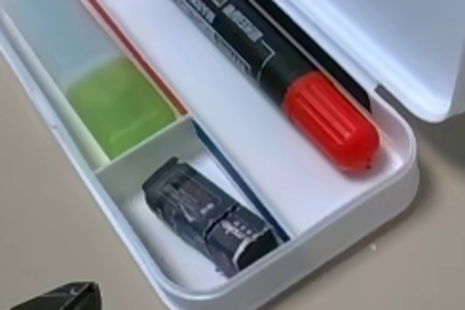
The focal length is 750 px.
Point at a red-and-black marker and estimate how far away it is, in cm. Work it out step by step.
Location: (234, 23)
Edge pixels: (247, 74), (285, 36)
Apparent size = sqrt((285 - 247)^2 + (74 - 36)^2) = 54 px
True size: about 1.7 cm
Depth = focal length * true size / apparent size = 750 * 1.7 / 54 = 23.6 cm
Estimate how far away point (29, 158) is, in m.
0.255
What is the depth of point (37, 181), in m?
0.249
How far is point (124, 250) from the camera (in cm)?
22.8
